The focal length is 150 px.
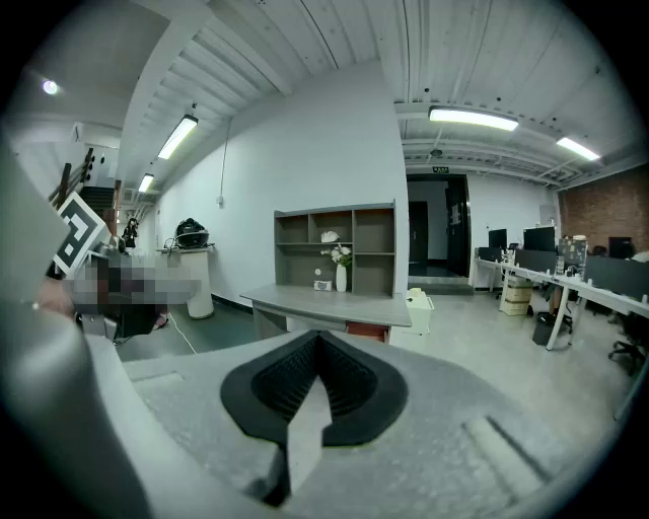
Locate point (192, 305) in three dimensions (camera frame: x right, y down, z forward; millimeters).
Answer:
(-1380, 504, 1307)

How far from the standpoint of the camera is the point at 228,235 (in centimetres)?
158.2

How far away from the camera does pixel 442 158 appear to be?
7.575 ft

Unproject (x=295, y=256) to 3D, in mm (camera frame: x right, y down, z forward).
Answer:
(-219, -10, 1245)

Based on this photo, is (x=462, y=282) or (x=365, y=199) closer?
(x=365, y=199)

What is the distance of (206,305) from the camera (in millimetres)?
1408

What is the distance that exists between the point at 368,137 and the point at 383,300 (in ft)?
3.717

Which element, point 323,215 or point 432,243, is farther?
point 432,243

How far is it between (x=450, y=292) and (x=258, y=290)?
3.711 m

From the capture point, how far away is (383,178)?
930mm

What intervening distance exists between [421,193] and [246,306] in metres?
4.710

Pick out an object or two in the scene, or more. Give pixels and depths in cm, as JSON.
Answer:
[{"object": "drawer", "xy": [368, 329], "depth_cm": 69.1}, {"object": "desk", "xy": [326, 302], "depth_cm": 84.7}]

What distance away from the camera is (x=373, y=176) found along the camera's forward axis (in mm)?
952

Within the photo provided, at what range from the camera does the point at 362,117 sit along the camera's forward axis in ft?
3.019

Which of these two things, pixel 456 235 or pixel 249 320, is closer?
pixel 249 320

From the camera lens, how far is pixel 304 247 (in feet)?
3.927

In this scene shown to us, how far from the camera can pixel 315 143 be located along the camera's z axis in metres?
1.084

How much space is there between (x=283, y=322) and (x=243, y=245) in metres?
0.869
